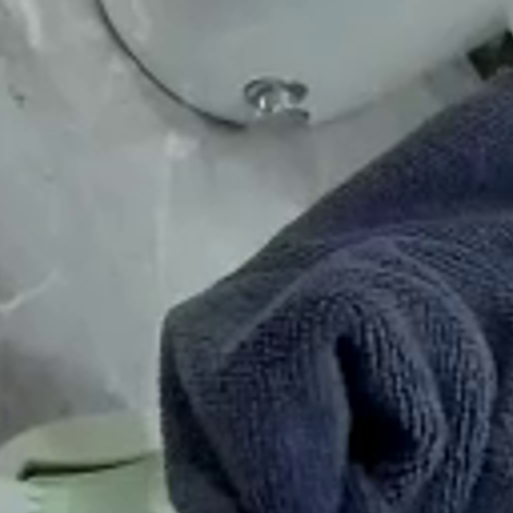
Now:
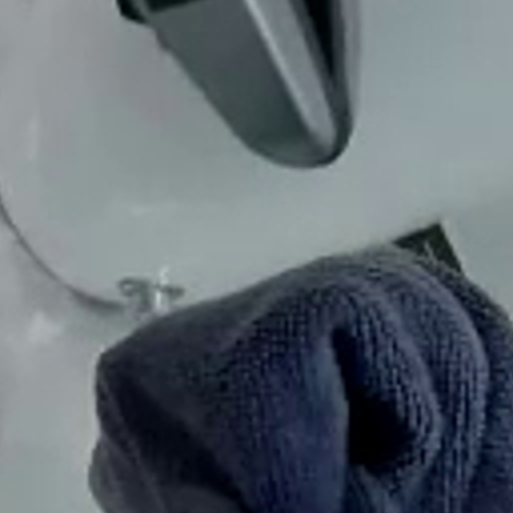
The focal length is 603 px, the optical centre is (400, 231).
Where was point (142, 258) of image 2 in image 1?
[267, 60]
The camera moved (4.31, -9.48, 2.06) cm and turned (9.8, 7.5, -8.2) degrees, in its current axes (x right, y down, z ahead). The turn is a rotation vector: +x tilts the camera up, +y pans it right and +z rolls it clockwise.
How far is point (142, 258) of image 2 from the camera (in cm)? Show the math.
In image 1: (267, 60)
Lens distortion: too large to triangulate
Depth ≈ 41.4 cm
